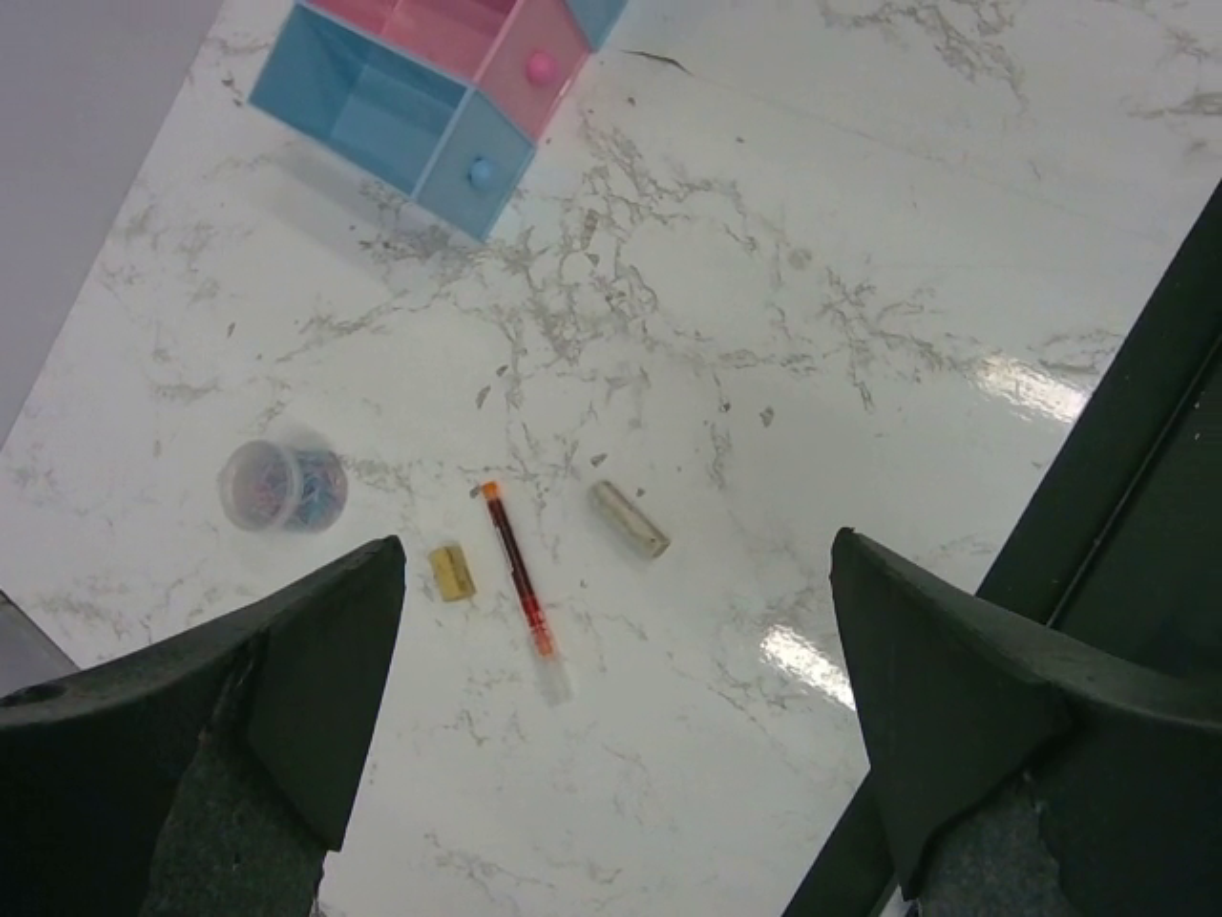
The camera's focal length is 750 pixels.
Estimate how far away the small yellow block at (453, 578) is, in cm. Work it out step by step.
Real size ≈ 3.4 cm
Opposite edges: (443, 546), (460, 599)
Size in the image = √((460 − 443)² + (599 − 546)²) = 56 px
Depth = focal length × real size / size in the image = 750 × 3.4 / 56 = 45.5 cm
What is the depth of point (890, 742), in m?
0.117
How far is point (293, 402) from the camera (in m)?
0.536
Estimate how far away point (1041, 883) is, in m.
0.076
